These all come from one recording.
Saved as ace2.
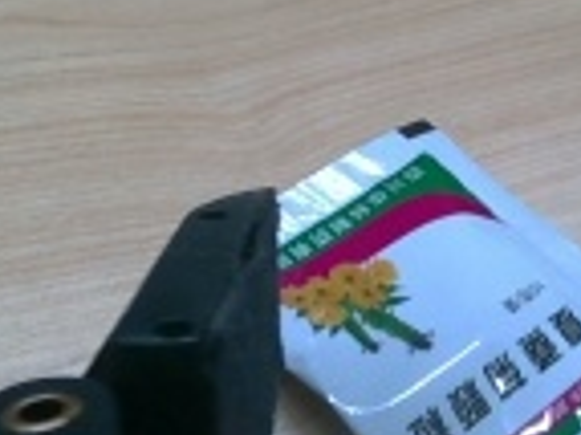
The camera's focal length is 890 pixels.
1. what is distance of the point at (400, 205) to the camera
17.5 cm
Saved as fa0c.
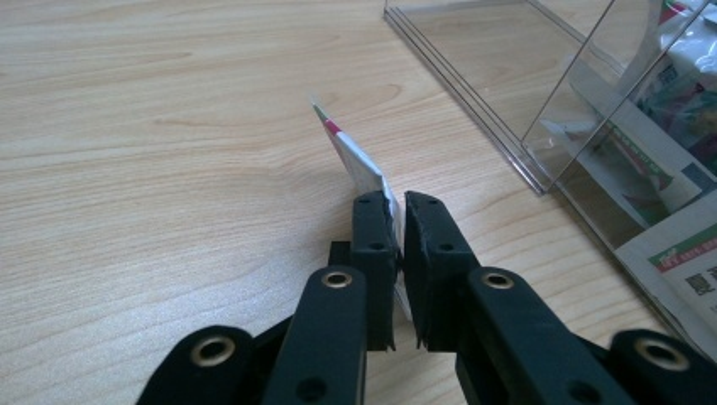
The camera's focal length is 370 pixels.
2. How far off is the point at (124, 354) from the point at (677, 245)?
20.7 cm
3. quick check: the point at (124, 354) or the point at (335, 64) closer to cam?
The point at (124, 354)
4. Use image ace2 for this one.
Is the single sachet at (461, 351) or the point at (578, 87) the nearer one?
The single sachet at (461, 351)
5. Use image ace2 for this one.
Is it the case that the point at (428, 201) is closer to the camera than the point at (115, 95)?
Yep
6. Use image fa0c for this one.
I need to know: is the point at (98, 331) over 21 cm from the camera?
Nope
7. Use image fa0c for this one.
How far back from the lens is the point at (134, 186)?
16.2 cm
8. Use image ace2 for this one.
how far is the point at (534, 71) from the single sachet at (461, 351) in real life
8.9 cm
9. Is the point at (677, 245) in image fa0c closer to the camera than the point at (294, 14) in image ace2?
Yep
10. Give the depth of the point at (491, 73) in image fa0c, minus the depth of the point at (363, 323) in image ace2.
9.7 cm
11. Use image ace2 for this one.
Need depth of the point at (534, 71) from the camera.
21.1 cm
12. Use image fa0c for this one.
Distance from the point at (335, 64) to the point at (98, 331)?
18.8 cm
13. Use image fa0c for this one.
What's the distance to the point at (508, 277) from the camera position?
7.2 cm
